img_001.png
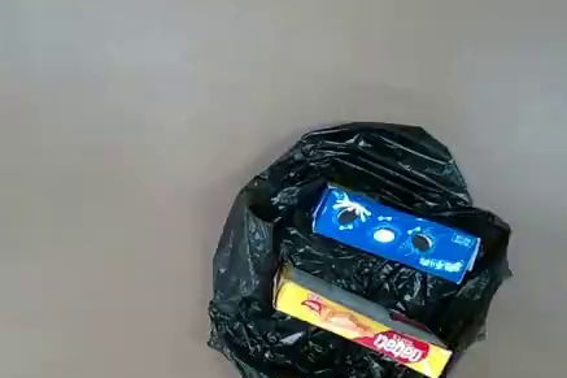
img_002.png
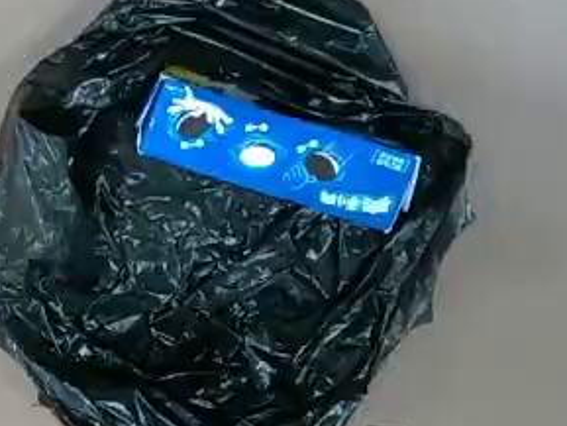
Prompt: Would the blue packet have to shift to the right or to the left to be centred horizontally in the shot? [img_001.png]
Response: left

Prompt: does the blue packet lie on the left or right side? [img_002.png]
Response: left

